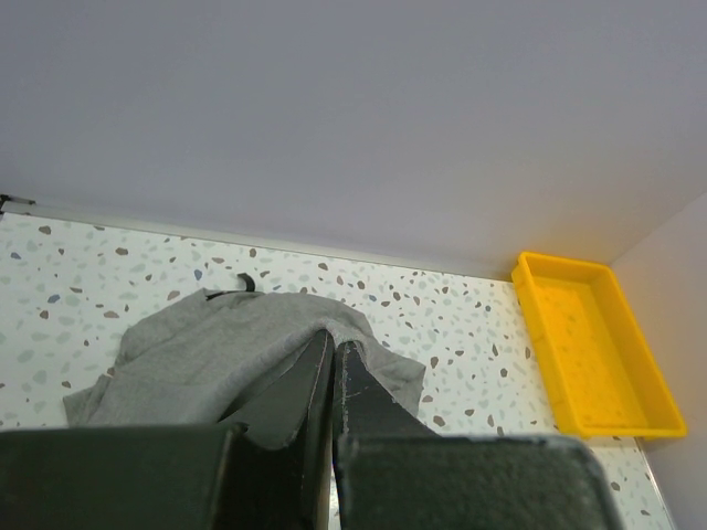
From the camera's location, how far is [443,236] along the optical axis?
0.845 meters

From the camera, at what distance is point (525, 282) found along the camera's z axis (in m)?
0.879

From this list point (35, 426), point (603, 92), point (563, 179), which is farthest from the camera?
point (563, 179)

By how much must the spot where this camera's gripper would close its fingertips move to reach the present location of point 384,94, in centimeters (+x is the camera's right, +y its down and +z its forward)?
(4.1, -26.1, 43.4)

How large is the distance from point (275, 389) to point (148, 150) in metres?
0.645

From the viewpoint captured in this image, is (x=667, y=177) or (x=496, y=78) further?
(x=667, y=177)

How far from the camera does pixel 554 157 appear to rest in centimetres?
69.4

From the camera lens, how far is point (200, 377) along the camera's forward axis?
0.616m

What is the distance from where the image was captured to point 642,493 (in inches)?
28.94

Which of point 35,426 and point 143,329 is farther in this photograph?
point 143,329

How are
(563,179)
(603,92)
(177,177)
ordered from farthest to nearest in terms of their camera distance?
(563,179) > (177,177) > (603,92)

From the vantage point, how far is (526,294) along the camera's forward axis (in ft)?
2.868

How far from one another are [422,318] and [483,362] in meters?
0.136

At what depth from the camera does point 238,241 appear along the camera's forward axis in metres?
0.769

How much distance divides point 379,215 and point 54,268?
0.521m

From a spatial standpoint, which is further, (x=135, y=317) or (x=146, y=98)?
(x=135, y=317)

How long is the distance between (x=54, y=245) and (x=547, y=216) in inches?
33.32

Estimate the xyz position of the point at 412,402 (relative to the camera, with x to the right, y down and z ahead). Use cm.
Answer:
(8.4, 21.7, 69.7)

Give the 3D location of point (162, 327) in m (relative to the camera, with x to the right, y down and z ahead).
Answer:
(-0.295, 0.088, 0.638)

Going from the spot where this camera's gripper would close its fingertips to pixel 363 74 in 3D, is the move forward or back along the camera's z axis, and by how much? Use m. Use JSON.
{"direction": "forward", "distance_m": 0.409}

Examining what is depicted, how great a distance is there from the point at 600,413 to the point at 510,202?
431 millimetres

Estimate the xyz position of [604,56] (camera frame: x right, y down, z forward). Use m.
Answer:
(0.320, -0.277, 0.557)

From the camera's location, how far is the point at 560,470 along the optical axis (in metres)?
0.032

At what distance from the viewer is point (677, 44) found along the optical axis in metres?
0.551

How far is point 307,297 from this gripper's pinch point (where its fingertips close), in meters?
0.603

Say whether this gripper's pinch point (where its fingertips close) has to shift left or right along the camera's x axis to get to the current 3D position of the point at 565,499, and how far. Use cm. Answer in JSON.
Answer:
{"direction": "right", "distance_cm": 2.3}

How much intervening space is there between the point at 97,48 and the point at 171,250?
1.027 ft
